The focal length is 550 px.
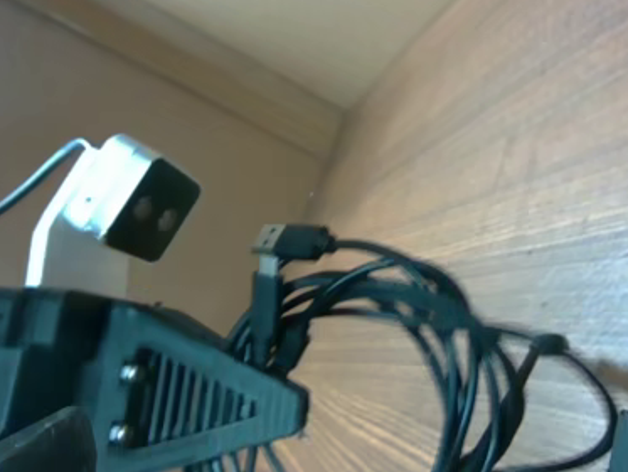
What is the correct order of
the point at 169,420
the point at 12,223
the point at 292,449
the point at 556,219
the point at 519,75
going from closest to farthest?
the point at 169,420 < the point at 556,219 < the point at 519,75 < the point at 292,449 < the point at 12,223

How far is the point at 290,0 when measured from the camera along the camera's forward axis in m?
0.808

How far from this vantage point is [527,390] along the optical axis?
274mm

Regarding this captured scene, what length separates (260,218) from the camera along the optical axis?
99.0 centimetres

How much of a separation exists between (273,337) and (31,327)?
80mm

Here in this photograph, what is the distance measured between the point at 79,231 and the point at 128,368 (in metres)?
0.061

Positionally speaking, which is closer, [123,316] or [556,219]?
[123,316]

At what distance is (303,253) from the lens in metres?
0.211

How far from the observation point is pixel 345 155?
875 mm

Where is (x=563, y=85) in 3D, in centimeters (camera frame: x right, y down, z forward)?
(17.2, -10.4, 36.2)

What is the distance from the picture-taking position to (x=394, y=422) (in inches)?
15.26

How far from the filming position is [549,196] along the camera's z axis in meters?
0.325

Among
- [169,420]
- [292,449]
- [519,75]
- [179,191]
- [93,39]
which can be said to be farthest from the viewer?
[93,39]

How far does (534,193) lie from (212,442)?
0.253 m

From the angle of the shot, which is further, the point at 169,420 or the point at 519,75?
the point at 519,75

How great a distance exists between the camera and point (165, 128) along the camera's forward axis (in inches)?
37.97

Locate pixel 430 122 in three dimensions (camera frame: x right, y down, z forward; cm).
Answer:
(12.6, -12.2, 57.9)

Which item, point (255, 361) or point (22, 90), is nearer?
point (255, 361)

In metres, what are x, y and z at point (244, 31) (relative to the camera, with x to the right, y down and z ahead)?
(-0.112, -0.338, 0.913)

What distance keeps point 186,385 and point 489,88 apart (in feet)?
1.271

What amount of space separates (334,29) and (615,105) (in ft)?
1.962

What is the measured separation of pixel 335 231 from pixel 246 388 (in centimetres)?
56.4

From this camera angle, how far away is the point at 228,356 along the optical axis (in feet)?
0.656
